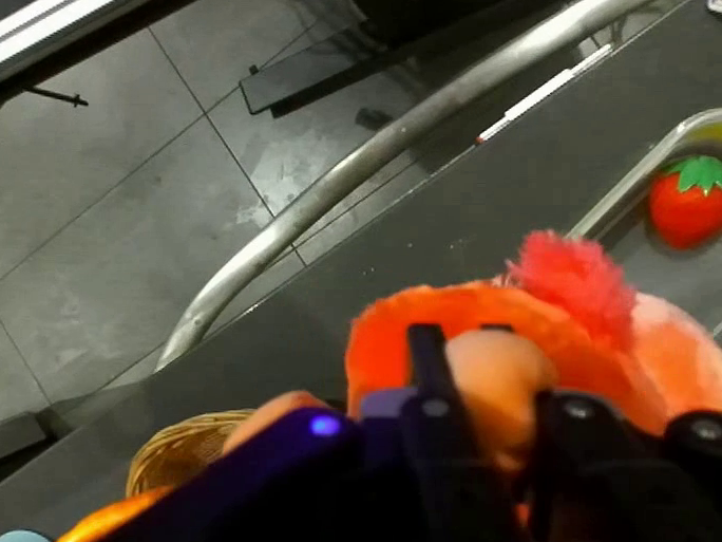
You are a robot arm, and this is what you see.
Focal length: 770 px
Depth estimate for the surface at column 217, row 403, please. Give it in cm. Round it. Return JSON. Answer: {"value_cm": 52}
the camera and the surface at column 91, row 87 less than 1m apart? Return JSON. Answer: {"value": false}
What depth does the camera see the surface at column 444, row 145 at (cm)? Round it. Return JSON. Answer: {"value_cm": 116}
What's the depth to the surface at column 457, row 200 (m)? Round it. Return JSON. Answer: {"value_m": 0.48}
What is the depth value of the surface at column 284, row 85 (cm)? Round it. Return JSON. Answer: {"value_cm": 133}
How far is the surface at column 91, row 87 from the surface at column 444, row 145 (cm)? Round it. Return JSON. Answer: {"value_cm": 74}
